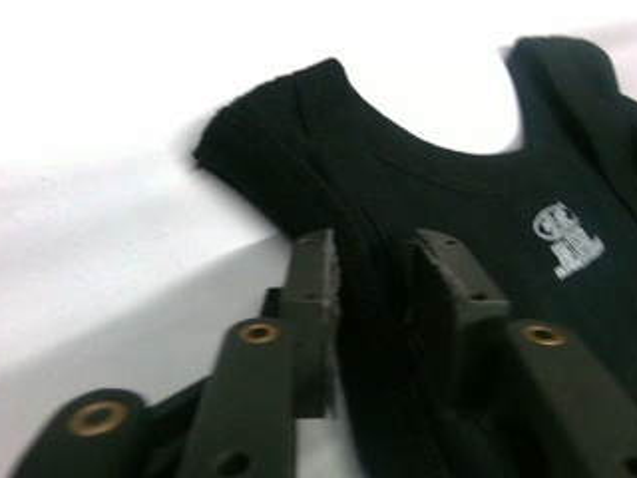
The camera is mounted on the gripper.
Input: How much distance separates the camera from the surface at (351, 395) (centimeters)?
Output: about 8.6 centimeters
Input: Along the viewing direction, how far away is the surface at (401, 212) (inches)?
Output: about 4.6 inches
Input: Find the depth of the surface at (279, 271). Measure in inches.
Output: about 4.3 inches
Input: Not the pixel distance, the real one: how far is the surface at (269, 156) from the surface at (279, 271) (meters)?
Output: about 0.029 meters
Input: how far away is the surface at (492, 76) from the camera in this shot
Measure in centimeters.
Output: about 18.7 centimeters
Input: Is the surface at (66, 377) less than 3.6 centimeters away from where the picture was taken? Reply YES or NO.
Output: NO
